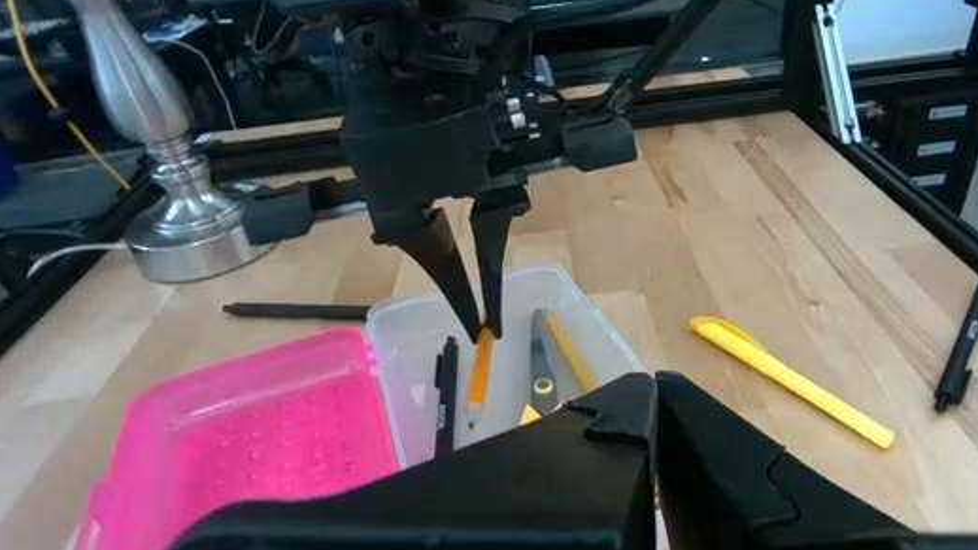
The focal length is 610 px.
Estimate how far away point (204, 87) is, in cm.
191.5
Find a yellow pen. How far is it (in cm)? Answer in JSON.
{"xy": [720, 333], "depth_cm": 39.0}
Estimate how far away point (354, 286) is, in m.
0.493
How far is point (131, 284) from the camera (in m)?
0.526
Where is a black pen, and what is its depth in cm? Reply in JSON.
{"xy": [956, 375], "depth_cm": 34.6}
